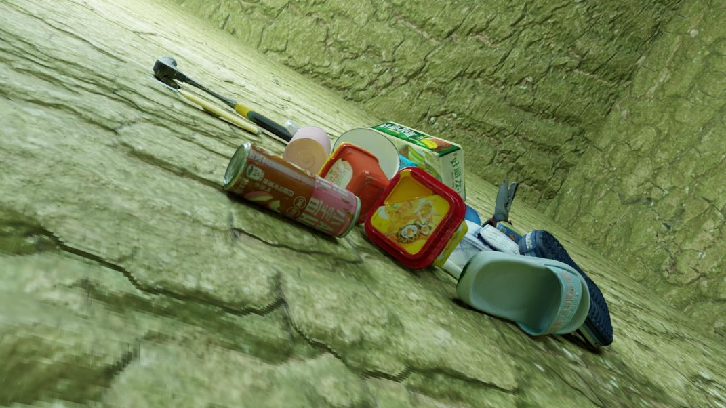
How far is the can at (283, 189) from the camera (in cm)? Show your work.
Opposite edges: (229, 162), (357, 219)
Real size parallel to the image plane ~ 15.8 cm
Size in the image = sqrt((357 - 229)**2 + (219 - 162)**2) = 140 px
Focal length ~ 620 px
Depth = focal length * real size / size in the image = 620 * 15.8 / 140 = 70.0 cm
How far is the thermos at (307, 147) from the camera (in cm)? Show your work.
Opposite edges: (319, 127), (300, 167)
Real size parallel to the image plane ~ 7.0 cm
Size in the image = sqrt((319 - 300)**2 + (167 - 127)**2) = 44 px
Depth = focal length * real size / size in the image = 620 * 7.0 / 44 = 98.6 cm
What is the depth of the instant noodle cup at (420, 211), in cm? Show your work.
Opposite edges: (441, 182), (389, 253)
Real size parallel to the image plane ~ 12.1 cm
Size in the image = sqrt((441 - 389)**2 + (253 - 182)**2) = 88 px
Depth = focal length * real size / size in the image = 620 * 12.1 / 88 = 85.2 cm
